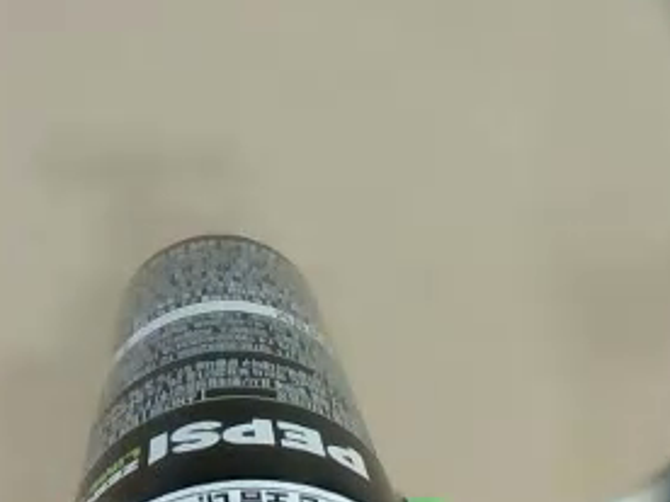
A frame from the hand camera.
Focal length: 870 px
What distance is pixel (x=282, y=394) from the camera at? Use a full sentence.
Relative to the camera, pixel (x=282, y=394) sits at a depth of 139 mm.
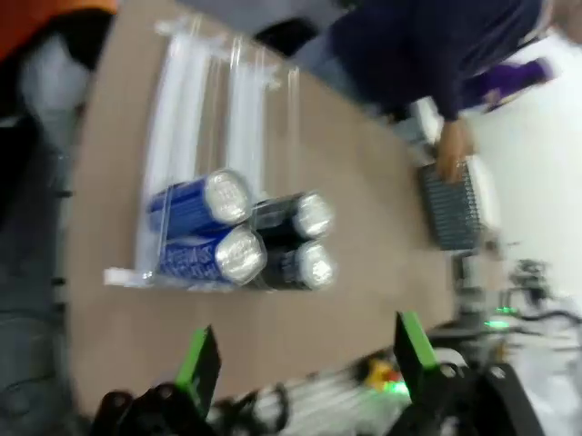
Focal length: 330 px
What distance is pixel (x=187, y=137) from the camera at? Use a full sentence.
Relative to the camera, pixel (x=187, y=137) sits at a depth of 416 mm.
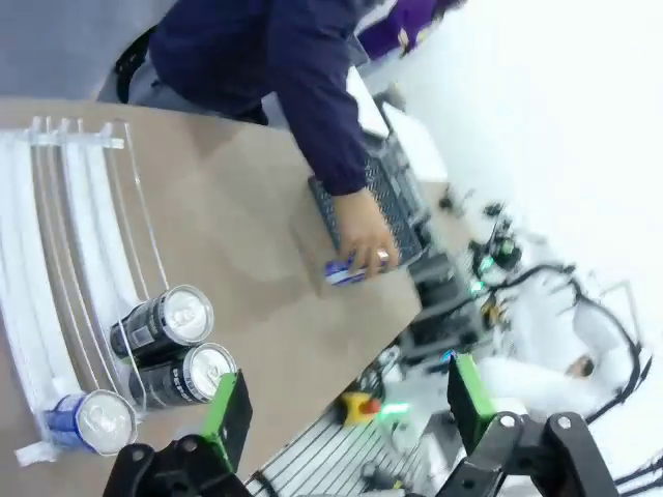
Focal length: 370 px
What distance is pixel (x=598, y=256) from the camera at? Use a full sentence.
Relative to the camera, pixel (x=598, y=256) sits at a depth of 3164 mm.
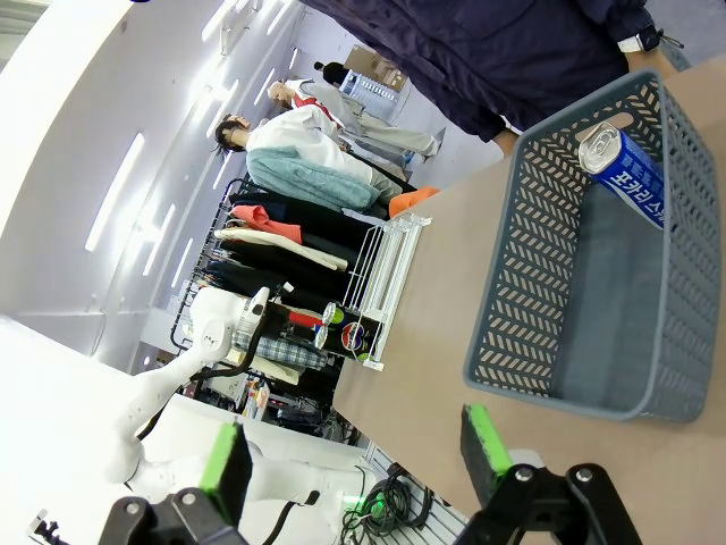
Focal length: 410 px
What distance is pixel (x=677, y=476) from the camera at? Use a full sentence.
Relative to the camera, pixel (x=677, y=476) sits at a depth of 269 mm.
